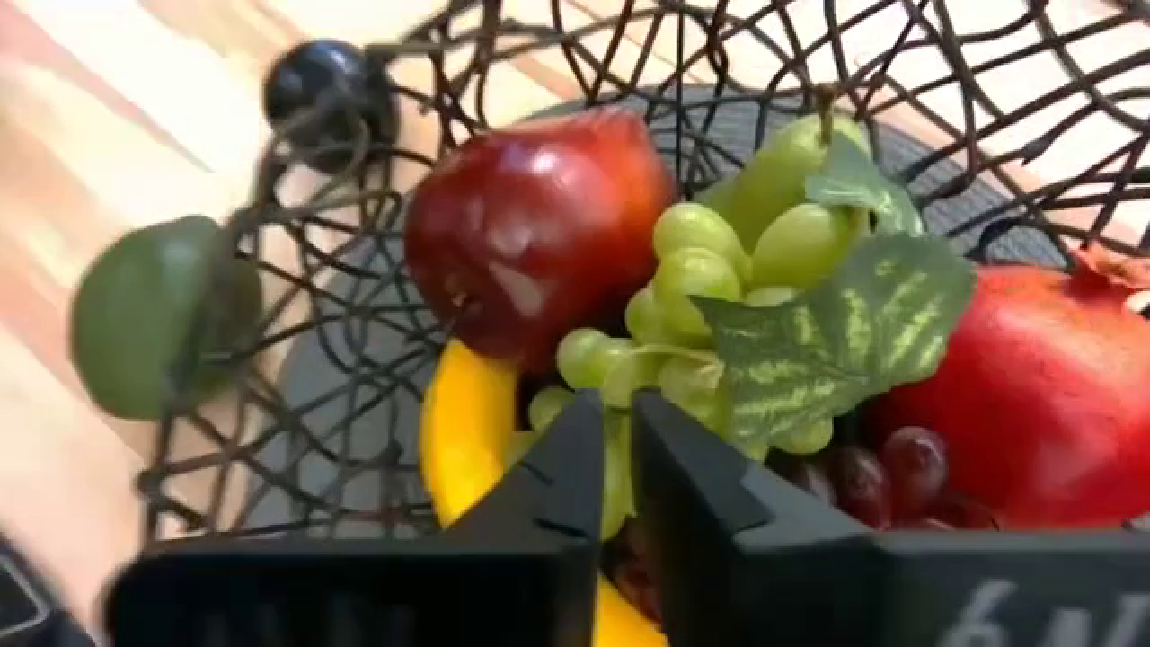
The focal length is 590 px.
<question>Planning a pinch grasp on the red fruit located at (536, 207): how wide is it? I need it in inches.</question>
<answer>Approx. 3.1 in</answer>
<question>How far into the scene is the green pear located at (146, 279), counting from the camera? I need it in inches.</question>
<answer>Approx. 9.0 in</answer>
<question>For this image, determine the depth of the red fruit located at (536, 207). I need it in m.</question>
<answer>Approx. 0.143 m</answer>
